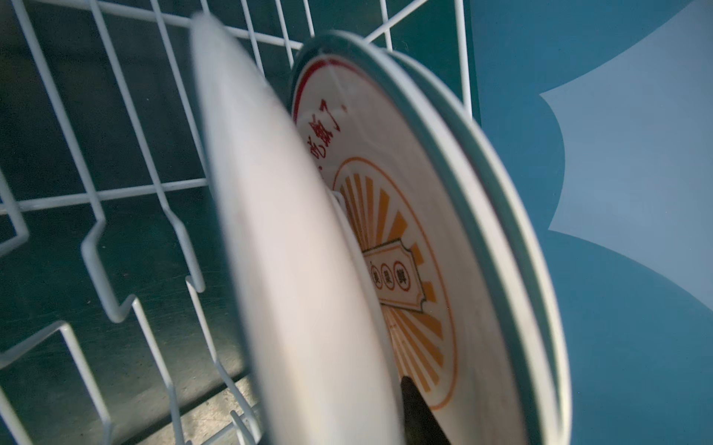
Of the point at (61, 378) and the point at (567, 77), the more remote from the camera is the point at (567, 77).
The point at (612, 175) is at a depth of 37.8 centimetres.
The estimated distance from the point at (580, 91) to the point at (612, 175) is 12.6 centimetres.
